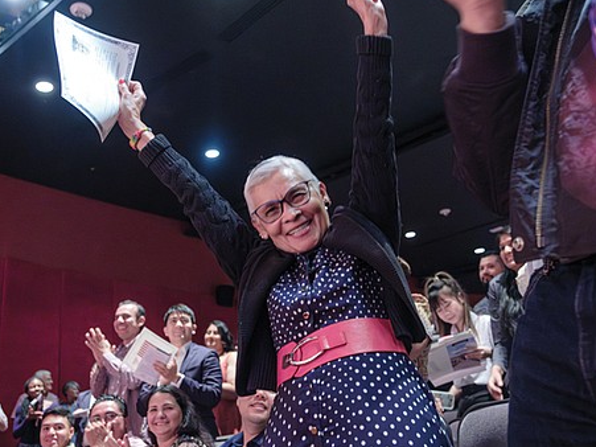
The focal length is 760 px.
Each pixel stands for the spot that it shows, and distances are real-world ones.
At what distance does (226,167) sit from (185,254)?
1.89 meters

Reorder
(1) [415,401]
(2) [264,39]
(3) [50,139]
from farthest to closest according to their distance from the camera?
(3) [50,139], (2) [264,39], (1) [415,401]

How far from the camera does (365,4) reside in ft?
4.94

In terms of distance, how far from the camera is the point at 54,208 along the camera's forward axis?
26.7ft

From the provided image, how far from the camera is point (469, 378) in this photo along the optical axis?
12.0 feet

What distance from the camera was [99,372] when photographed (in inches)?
159

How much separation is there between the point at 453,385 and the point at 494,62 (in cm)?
312

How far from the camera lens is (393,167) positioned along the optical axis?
1515mm

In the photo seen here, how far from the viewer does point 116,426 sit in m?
3.49

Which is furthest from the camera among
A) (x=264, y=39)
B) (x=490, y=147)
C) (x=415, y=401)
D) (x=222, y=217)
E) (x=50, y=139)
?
(x=50, y=139)

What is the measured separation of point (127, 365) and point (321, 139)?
4.00 metres

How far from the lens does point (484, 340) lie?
156 inches

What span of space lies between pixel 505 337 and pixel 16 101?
4688 millimetres

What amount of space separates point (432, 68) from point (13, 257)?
4566mm

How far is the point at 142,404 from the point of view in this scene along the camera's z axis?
3.54 meters

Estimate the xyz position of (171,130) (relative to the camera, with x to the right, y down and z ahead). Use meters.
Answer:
(-1.15, -0.84, 6.89)

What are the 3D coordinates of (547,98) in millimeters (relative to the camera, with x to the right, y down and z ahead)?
(263, -131, 797)

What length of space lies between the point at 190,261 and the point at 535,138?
338 inches

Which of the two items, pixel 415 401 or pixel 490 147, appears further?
pixel 415 401

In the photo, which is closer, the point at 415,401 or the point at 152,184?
the point at 415,401

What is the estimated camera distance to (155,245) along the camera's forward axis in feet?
29.3

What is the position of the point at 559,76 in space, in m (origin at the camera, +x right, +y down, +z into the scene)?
(0.27, -0.15, 0.79)
